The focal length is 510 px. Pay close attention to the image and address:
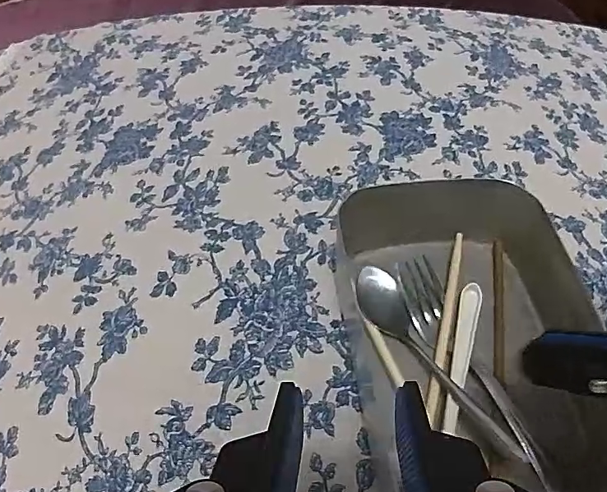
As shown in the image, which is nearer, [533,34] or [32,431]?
[32,431]

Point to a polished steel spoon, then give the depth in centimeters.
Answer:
[380, 292], 28.6 centimeters

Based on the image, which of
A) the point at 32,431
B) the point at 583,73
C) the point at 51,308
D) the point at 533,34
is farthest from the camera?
the point at 533,34

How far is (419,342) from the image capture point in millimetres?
272

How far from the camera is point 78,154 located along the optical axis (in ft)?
1.31

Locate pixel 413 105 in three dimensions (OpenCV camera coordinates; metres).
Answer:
(0.096, -0.126, 0.432)

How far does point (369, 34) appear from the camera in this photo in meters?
0.53

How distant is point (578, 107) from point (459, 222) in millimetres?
258

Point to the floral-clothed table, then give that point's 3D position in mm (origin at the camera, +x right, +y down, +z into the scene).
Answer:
(104, 239), at (-139, -6, 334)

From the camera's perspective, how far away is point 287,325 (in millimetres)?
286

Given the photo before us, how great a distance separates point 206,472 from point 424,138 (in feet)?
0.99

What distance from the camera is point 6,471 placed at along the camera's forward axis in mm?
226

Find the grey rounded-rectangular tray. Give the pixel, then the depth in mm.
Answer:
(551, 242), 265 mm

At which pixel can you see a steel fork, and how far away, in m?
[422, 288], 0.296 m

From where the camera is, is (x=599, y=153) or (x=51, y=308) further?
(x=599, y=153)

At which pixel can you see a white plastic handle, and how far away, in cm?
[466, 321], 27.3 cm

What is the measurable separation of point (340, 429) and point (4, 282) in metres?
0.25

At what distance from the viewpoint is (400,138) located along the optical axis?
1.311 ft

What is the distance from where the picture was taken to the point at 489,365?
26.2cm

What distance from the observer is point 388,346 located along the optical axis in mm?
271

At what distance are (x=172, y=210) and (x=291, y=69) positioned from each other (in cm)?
20.9

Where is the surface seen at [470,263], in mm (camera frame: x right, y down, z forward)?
(105, 11, 309)
